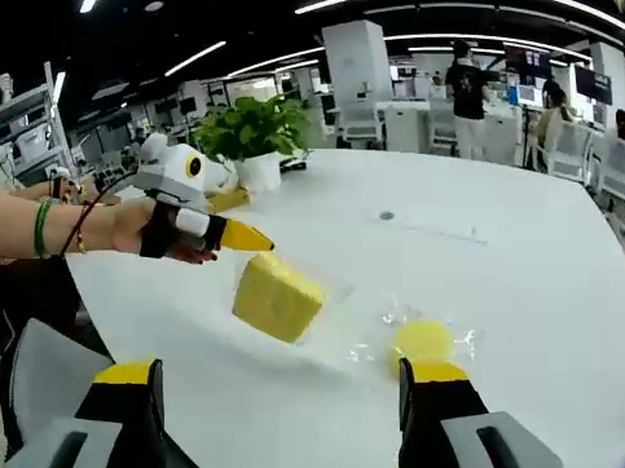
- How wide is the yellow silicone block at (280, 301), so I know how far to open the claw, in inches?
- 3.2 in
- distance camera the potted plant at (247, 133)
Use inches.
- 28.7 in
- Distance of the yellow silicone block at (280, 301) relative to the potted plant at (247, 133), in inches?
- 23.6 in
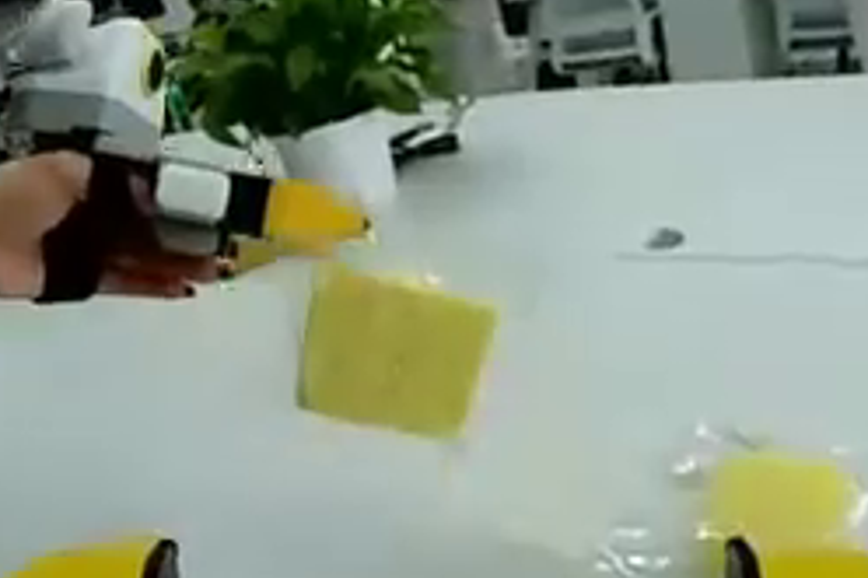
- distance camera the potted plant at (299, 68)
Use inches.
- 32.0 in
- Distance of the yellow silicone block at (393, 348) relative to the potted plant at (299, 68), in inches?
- 21.4 in
